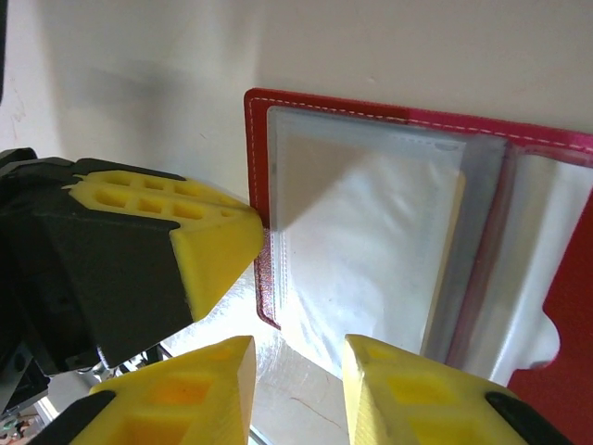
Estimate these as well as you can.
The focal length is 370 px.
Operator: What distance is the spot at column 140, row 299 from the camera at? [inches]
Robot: 4.5 inches.
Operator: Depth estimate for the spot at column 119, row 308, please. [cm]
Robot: 11.3 centimeters.
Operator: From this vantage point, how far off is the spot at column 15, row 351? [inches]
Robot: 4.3 inches.
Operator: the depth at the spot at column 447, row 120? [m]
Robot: 0.089 meters.
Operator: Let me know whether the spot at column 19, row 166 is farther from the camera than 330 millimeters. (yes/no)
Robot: No.
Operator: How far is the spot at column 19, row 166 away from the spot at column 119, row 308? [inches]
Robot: 2.8 inches.
